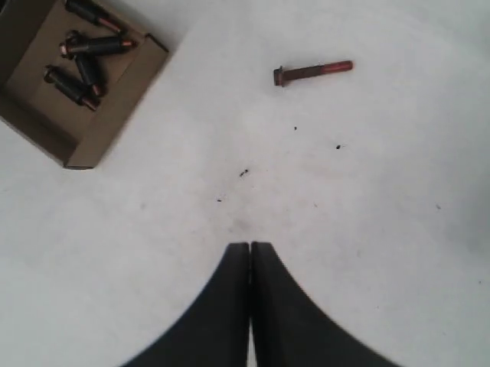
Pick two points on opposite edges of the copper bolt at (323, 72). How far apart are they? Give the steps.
Actual span ~ 7.6 cm
Endpoints: (274, 77), (350, 70)
Span in the image = sqrt((350 - 274)**2 + (77 - 70)**2) = 76 px
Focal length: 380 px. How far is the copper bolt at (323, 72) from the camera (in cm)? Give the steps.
Distance from the camera = focal length * actual span / span in the image = 380 * 7.6 / 76 = 38.0 cm
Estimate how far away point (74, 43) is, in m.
0.42
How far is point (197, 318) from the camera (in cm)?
7.6
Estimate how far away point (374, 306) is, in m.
0.37
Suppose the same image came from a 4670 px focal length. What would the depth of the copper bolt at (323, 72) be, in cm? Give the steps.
Distance from the camera = focal length * actual span / span in the image = 4670 * 7.6 / 76 = 467.0 cm
